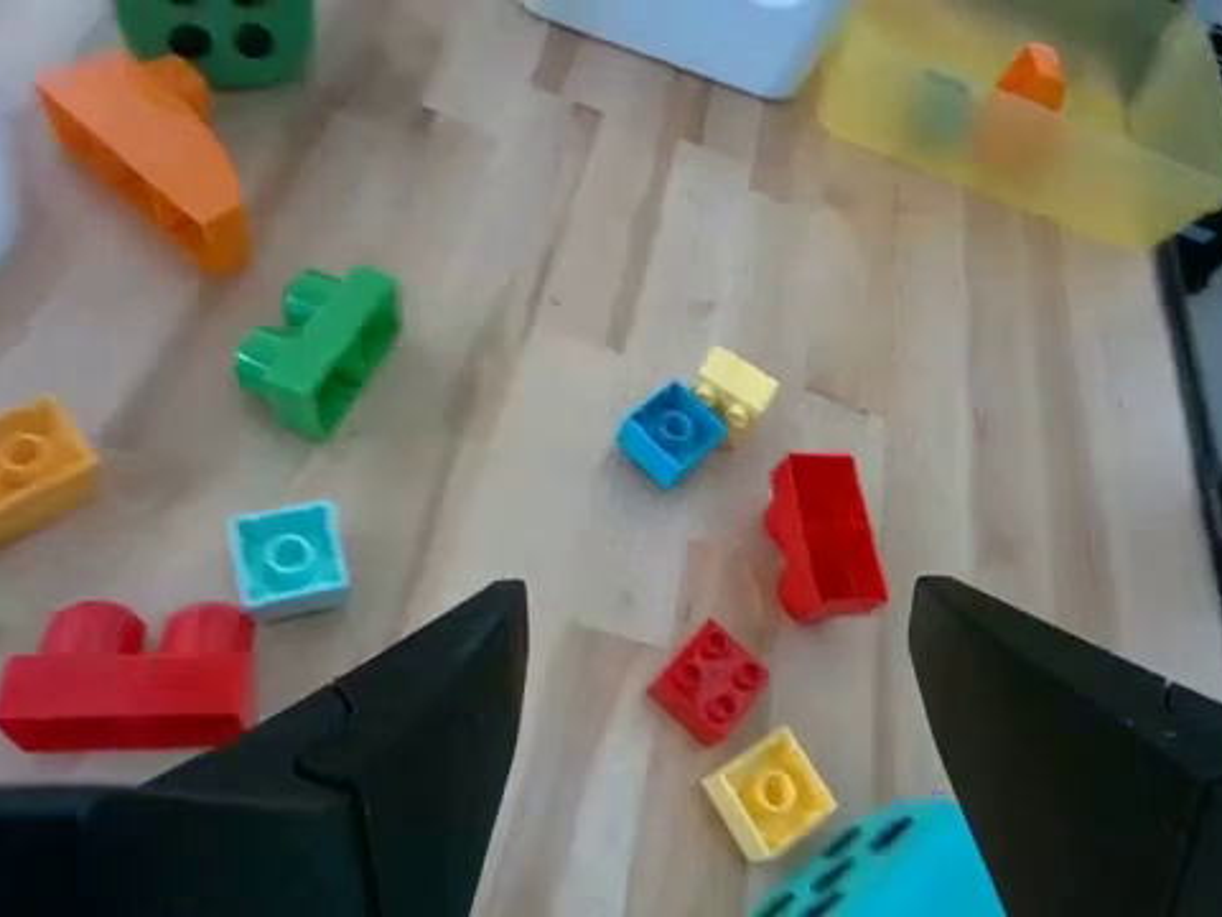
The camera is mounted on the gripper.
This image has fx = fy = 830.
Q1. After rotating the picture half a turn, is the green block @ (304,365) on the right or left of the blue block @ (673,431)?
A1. right

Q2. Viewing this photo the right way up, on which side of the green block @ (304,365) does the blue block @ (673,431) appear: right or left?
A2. right

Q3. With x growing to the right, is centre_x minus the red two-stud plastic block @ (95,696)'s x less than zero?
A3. no

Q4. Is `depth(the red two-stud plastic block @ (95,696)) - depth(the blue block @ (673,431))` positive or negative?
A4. negative

